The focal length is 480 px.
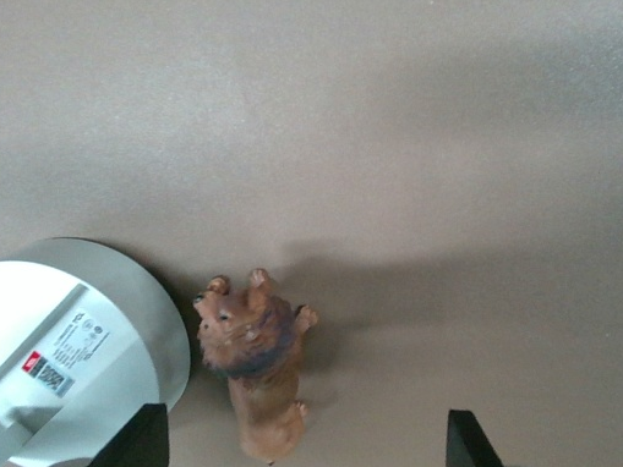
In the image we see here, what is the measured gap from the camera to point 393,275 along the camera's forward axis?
22.3 cm

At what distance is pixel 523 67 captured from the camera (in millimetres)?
192

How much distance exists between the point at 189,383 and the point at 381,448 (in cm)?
11.0

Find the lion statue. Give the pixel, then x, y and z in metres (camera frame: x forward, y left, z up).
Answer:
[255, 362], at (0.166, 0.020, -0.046)

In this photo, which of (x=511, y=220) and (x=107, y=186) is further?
(x=107, y=186)

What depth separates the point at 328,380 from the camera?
244 millimetres

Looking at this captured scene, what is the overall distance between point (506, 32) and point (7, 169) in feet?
0.777

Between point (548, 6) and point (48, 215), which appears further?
point (48, 215)

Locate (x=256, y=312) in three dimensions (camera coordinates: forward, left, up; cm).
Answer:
(17.3, 2.0, -2.9)

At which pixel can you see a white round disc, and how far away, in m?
(126, 313), 0.215 m

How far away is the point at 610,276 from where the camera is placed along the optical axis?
0.681ft

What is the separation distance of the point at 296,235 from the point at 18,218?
0.466ft

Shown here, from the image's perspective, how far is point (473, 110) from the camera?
19.9cm

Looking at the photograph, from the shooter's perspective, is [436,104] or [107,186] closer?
[436,104]

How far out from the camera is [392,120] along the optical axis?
0.205m

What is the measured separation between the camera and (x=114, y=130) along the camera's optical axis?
226mm

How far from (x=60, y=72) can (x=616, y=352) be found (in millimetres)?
290

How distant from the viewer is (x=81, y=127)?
22.8cm

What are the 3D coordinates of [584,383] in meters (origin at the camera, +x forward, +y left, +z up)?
(0.223, -0.135, -0.074)
